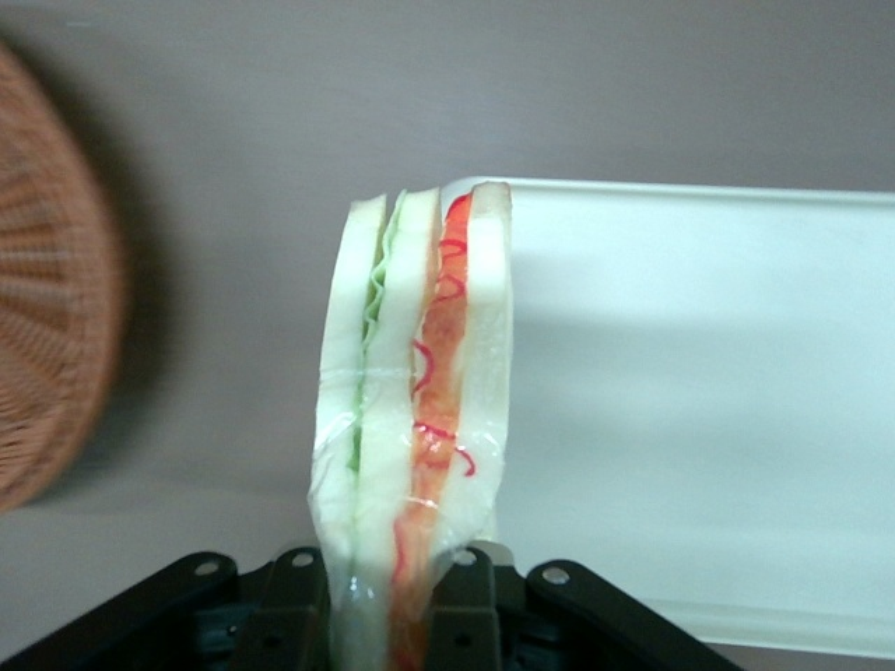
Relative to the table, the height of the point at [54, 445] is 5.5 cm.
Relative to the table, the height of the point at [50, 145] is 5.9 cm.
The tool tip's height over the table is 15.4 cm.
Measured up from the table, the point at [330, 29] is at 0.0 cm.
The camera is 30.2 cm above the table.
